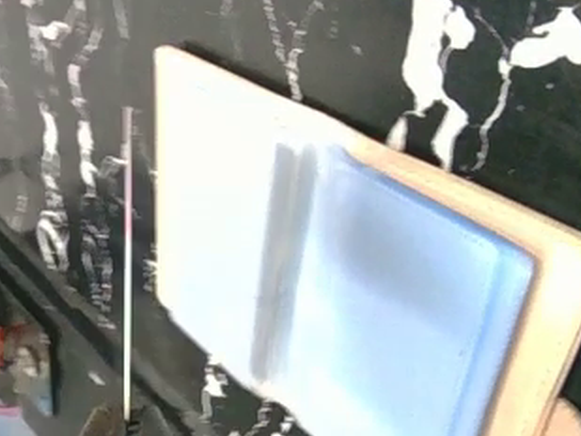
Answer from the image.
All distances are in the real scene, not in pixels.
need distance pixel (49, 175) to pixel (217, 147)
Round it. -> 15cm
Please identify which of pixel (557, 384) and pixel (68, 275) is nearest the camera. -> pixel (557, 384)
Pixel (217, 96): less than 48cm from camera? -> yep
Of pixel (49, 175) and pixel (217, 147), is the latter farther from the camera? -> nope
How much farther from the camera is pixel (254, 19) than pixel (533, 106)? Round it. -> 6cm
